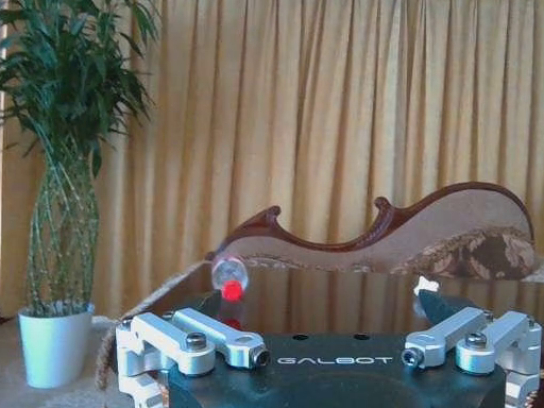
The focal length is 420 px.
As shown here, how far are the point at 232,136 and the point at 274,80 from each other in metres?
0.453

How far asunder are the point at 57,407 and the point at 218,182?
1.454 meters

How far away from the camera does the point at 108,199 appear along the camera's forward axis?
274.2cm

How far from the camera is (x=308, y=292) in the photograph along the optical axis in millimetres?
785

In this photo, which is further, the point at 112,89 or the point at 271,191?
the point at 271,191

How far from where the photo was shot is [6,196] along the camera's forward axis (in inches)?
109.20

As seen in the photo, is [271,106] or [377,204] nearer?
[377,204]

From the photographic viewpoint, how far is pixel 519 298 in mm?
798

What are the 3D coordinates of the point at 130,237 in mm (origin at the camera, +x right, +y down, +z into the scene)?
(-905, 214, 2748)

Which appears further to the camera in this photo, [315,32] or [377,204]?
[315,32]

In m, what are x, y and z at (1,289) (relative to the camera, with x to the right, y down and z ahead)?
(-1.743, 0.553, 2.812)

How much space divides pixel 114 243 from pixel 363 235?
159.0 centimetres

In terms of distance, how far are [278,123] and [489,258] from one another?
58.21 inches

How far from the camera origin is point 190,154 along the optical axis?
2722 mm

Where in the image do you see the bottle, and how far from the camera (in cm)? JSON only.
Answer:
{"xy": [230, 278], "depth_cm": 69.4}

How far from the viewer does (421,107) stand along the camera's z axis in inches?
104.45

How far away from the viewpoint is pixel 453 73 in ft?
8.646

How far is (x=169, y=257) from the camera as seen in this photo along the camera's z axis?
276.0 centimetres
